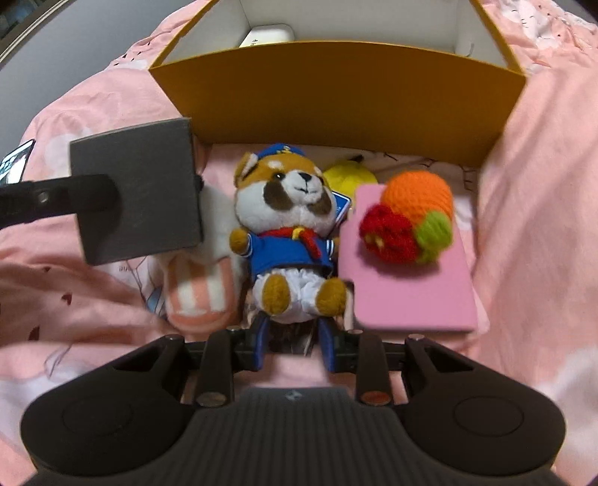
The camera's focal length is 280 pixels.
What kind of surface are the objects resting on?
Rumpled pink patterned fabric

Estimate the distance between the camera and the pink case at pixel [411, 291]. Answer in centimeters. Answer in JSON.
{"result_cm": 14.7}

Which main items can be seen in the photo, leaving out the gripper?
Plush animal, open box, pink case, crocheted pieces, dark square object

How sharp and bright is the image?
Slightly soft and grainy, with dim indoor lighting

